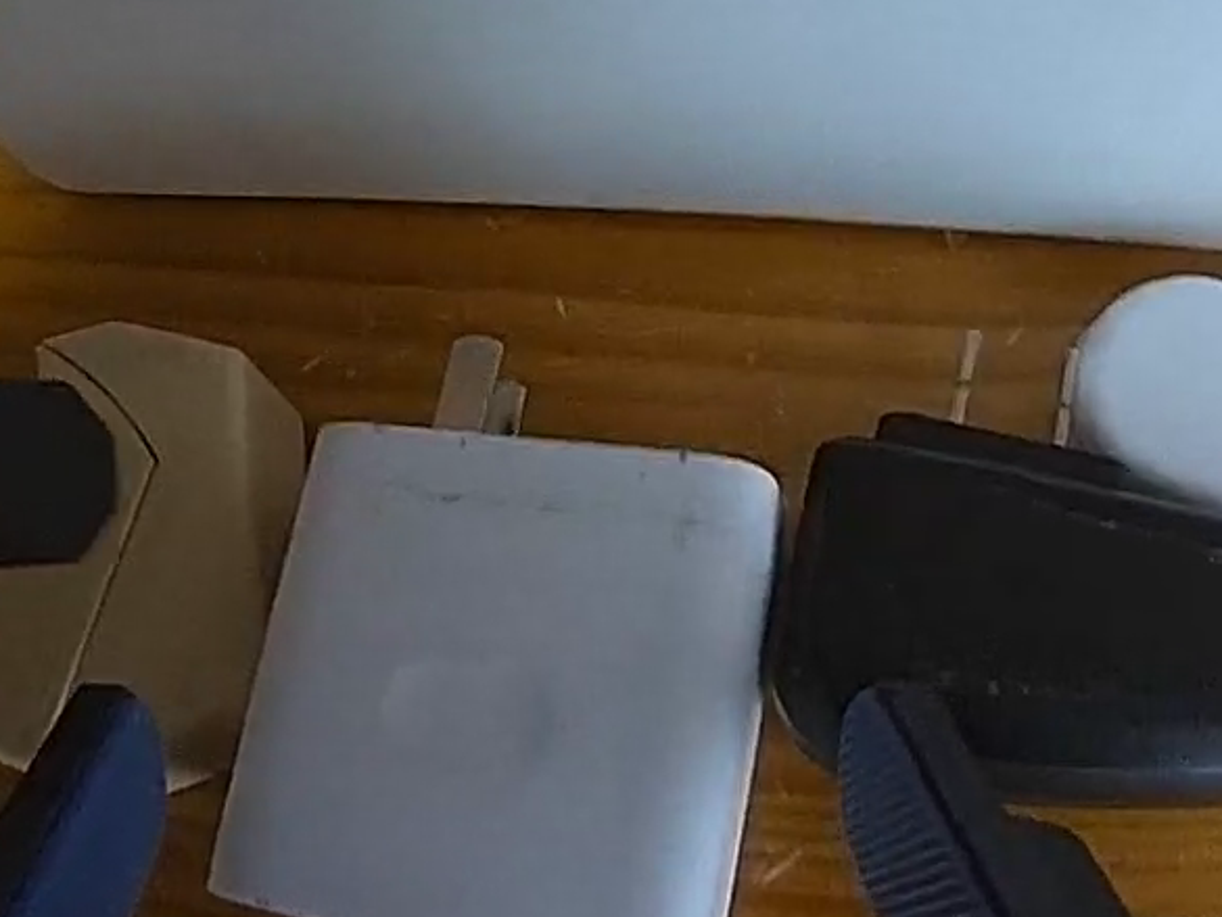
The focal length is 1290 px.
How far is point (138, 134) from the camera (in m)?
0.18
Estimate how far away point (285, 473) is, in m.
0.16
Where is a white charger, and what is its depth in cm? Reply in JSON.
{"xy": [508, 688], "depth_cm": 12.8}
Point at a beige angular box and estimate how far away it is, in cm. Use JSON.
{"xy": [176, 542], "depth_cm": 15.1}
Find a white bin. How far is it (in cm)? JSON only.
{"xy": [905, 21], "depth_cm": 12.6}
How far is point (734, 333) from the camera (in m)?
0.17
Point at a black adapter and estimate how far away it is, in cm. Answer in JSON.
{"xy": [1051, 638], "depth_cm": 12.2}
